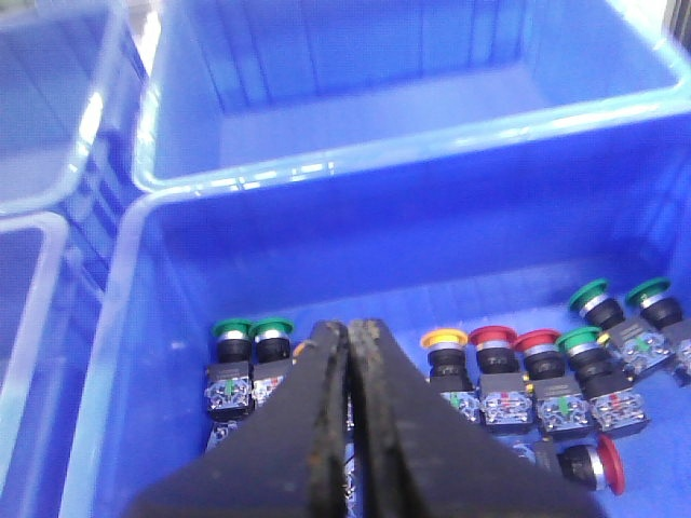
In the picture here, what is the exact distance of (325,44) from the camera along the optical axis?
643mm

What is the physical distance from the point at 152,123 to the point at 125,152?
0.06 meters

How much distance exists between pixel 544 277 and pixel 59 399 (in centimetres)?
38.8

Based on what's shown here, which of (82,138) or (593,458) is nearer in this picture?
(593,458)

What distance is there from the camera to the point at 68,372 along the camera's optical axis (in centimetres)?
32.4

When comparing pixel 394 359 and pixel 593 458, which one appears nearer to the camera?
pixel 394 359

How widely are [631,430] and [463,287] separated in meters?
0.17

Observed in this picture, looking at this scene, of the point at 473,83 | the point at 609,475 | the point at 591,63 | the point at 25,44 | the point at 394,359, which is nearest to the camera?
the point at 394,359

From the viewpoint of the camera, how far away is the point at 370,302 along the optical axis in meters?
0.48

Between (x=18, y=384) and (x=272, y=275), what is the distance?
200mm

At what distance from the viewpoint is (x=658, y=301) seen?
16.38 inches

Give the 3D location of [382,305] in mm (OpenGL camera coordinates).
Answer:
(33, -64, -478)

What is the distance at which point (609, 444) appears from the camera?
1.167 feet

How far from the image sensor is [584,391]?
15.25 inches

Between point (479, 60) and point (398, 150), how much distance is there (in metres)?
0.37

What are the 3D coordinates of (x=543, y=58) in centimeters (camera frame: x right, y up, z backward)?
(22.9, 20.5, -61.9)

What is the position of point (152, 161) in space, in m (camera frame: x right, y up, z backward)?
(-0.148, 0.056, -0.406)

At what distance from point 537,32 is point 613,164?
28.9 cm

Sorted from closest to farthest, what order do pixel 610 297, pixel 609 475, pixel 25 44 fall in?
pixel 609 475 < pixel 610 297 < pixel 25 44

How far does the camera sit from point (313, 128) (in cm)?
66.2

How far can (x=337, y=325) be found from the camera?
113 mm

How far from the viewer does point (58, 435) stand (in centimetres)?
30.1

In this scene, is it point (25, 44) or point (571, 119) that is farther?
point (25, 44)
